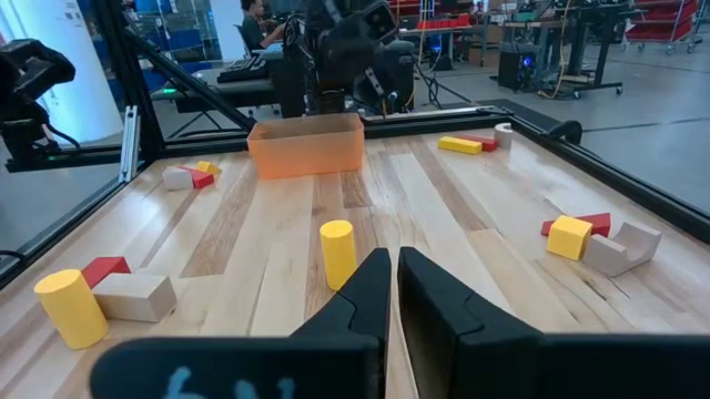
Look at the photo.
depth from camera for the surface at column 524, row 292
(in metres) Approximately 0.318 meters
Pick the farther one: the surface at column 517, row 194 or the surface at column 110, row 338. The surface at column 517, row 194
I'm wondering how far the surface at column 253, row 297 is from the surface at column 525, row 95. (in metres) Approximately 5.149 meters
